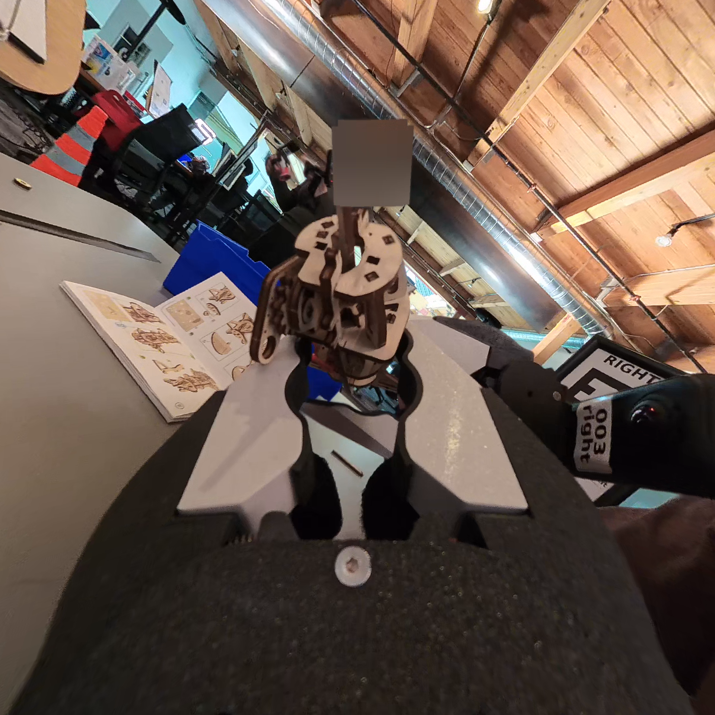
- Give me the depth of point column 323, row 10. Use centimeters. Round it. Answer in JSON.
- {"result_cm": 344}
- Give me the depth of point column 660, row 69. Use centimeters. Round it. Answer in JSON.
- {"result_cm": 208}
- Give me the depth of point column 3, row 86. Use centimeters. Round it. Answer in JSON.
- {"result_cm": 328}
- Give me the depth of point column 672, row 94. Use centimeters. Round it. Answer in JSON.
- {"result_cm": 213}
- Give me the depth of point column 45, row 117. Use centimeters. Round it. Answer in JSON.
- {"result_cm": 323}
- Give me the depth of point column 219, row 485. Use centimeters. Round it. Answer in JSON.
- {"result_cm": 7}
